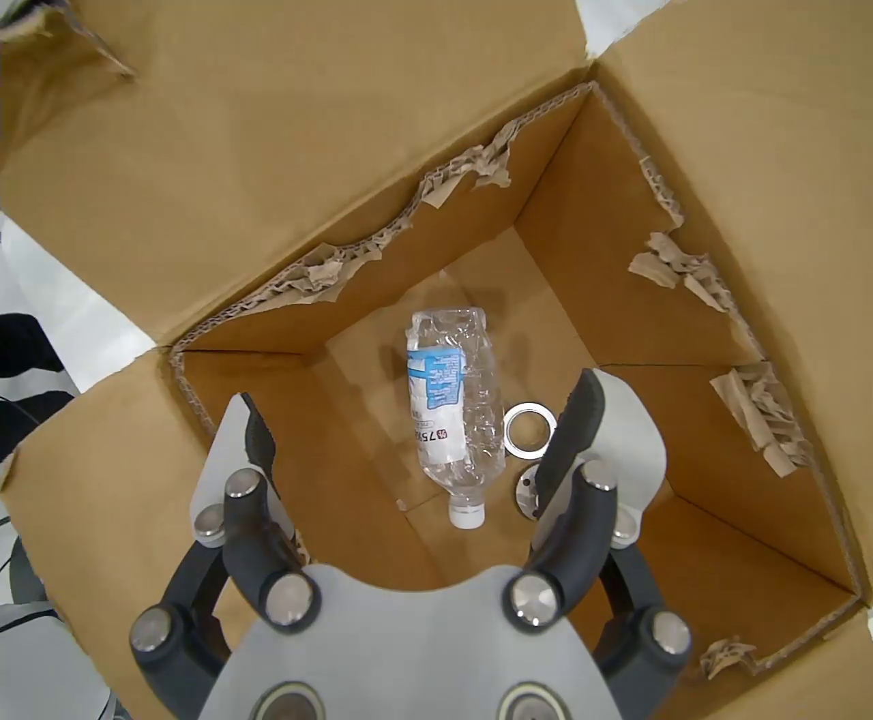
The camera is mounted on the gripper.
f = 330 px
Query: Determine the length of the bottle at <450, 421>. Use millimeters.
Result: It comes to about 176 mm.
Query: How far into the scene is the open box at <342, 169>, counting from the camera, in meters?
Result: Depth: 0.131 m.
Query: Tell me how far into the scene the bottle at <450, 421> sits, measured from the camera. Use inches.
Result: Approximately 9.8 in.
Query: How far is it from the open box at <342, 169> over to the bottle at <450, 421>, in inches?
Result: About 7.0 in, straight-line.
